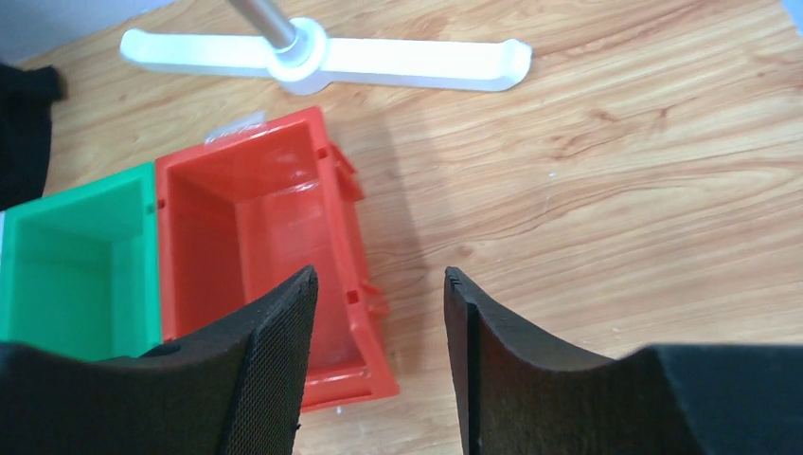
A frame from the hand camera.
(1) Compared with panning left, does panning the camera right carry less or more chance of the red bin at pixel (260,191) blocking the middle of the view?
Solution: less
(2) With 12 o'clock as straight ahead, which is closer to the direction of the green plastic bin at pixel (79,272) for a viewer in front of the camera looking back at it: 9 o'clock or 3 o'clock?
Solution: 3 o'clock
